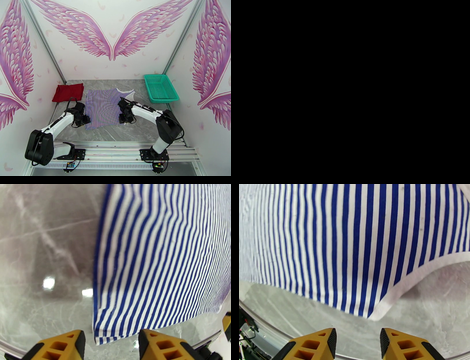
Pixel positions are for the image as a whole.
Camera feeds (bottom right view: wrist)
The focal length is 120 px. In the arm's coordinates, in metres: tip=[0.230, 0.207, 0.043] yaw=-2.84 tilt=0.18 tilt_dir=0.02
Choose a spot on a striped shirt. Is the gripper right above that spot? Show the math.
Striped shirt: at (354, 250)
Spot straight below the gripper: (365, 306)
Offset right in the picture ≈ -0.011 m
Offset up in the picture ≈ 0.057 m
Picture right, in the arm's axes = (cos(yaw), sin(yaw)) = (cos(-2.84), sin(-2.84)) = (-0.955, -0.297)
Picture up, in the arm's axes = (-sin(yaw), cos(yaw)) = (0.297, -0.955)
Move = offset right × picture right + offset up × picture up = -0.011 × (-0.955, -0.297) + 0.057 × (0.297, -0.955) = (0.027, -0.051) m
Goal = tip + move = (0.230, 0.207) + (0.027, -0.051) = (0.257, 0.156) m
Length of the move = √(0.027² + (-0.051)²) = 0.058 m
Lined up (within 0.02 m)? 0.058 ≥ 0.02, so no
